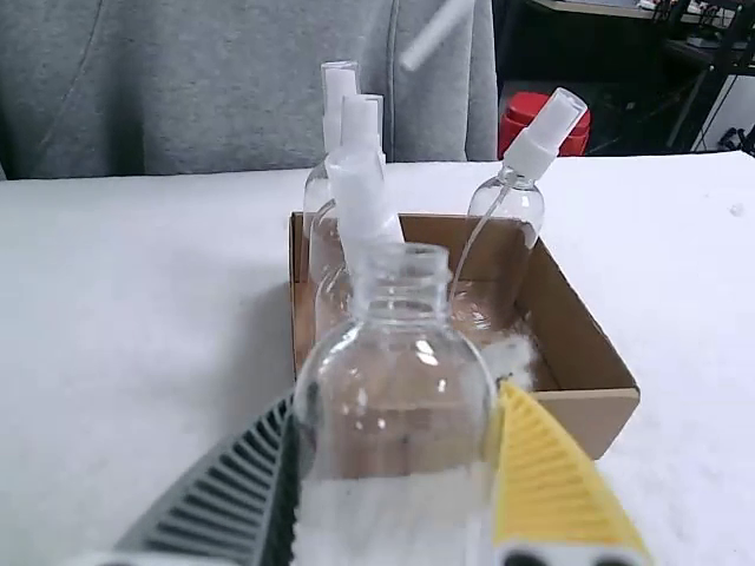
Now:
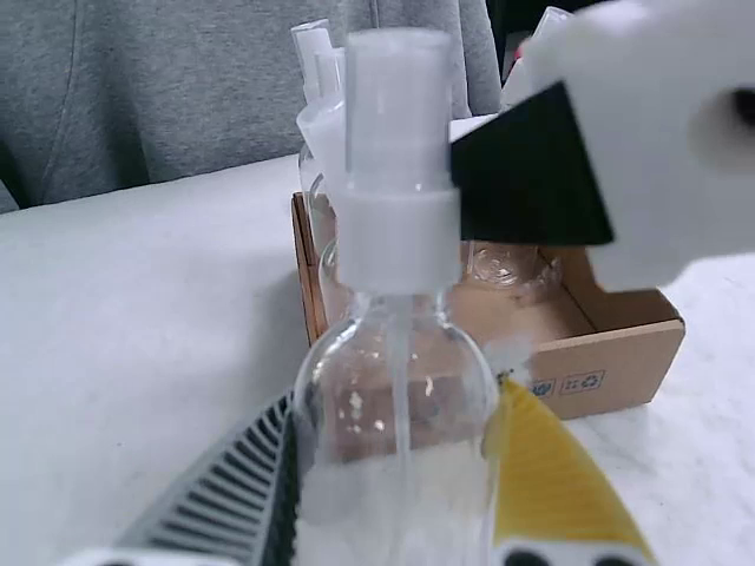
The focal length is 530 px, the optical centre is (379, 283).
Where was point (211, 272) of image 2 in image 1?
[199, 274]
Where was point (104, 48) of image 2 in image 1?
[124, 38]
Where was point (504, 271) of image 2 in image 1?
[480, 316]
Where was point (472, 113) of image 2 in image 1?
[467, 158]
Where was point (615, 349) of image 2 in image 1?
[575, 407]
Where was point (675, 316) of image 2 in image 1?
[632, 385]
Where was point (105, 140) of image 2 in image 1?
[107, 125]
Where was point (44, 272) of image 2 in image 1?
[28, 249]
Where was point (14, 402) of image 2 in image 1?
out of view
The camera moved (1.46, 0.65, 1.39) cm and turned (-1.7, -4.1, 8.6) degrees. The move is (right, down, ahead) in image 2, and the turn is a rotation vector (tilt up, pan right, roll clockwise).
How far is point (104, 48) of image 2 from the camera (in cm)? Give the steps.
In image 1: (124, 38)
Lens distortion: small
With the camera's turn undone = (124, 38) rotated by (1.7, 4.1, -8.6) degrees = (132, 65)
Disparity in x = 132 - 104 = 28 px
Pixels from centre = 132 - 379 = -247 px
Depth = (focal length · move right - pixels from centre · move ahead) / disparity = (530 · 1.46 - (-247) · 1.39) / 28 = (773.8 - (-343.33)) / 28 = 1117.13 / 28 = 39.9 cm
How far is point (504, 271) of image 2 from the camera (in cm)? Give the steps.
In image 1: (480, 316)
Lens distortion: small
With the camera's turn undone = (480, 316) rotated by (1.7, 4.1, -8.6) degrees = (522, 282)
Disparity in x = 522 - 504 = 18 px
Pixels from centre = 522 - 379 = 143 px
Depth = (focal length · move right - pixels from centre · move ahead) / disparity = (530 · 1.46 - 143 · 1.39) / 18 = (773.8 - 198.77) / 18 = 575.03 / 18 = 31.9 cm
